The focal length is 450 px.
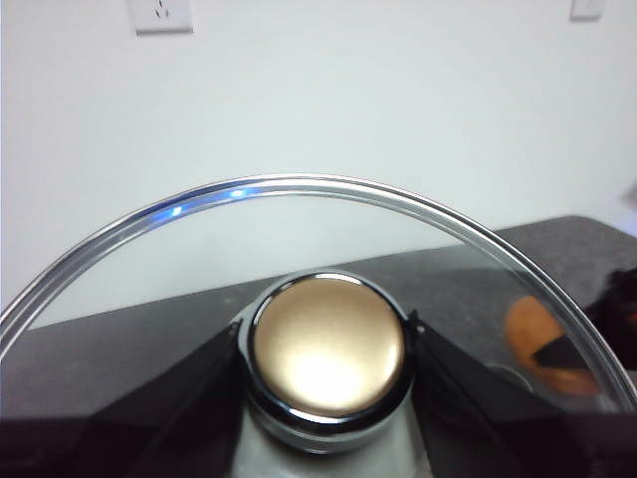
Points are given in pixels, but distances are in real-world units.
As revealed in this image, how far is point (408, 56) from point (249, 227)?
1.433ft

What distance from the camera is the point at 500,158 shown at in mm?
1006

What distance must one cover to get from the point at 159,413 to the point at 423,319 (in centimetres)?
74.0

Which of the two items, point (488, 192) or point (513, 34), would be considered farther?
point (488, 192)

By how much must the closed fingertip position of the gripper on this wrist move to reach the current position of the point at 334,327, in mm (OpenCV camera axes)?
(2, -5, -22)

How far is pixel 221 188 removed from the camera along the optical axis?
0.691 ft

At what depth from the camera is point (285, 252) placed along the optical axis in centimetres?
92.2

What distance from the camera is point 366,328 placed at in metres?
0.11

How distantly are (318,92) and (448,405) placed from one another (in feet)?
2.55

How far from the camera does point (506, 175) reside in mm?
1031

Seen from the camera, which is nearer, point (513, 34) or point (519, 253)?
point (519, 253)

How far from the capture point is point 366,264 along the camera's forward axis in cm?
95.4

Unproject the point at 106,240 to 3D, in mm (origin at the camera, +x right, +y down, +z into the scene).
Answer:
(-91, 0, 188)

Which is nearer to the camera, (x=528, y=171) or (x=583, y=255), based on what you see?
(x=583, y=255)

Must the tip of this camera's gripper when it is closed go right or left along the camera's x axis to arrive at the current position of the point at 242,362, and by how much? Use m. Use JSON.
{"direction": "left", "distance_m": 0.020}

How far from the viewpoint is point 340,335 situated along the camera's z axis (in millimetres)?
110

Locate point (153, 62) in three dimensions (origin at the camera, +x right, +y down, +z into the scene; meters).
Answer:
(-0.265, -0.273, 0.700)

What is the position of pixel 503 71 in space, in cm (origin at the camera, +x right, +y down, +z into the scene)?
(35.6, -33.9, 91.3)

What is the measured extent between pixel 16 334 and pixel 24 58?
62.8 centimetres

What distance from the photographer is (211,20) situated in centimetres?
70.3

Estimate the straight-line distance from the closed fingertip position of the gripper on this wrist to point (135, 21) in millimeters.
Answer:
692

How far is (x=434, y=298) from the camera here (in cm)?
83.9

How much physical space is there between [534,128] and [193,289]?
2.634 feet

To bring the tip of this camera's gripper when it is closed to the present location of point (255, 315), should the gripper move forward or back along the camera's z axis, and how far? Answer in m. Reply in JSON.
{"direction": "back", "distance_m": 0.019}

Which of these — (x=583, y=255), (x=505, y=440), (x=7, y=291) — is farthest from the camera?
(x=583, y=255)

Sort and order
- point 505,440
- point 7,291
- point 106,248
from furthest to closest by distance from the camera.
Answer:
point 7,291 > point 106,248 > point 505,440

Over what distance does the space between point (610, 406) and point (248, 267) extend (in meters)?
0.78
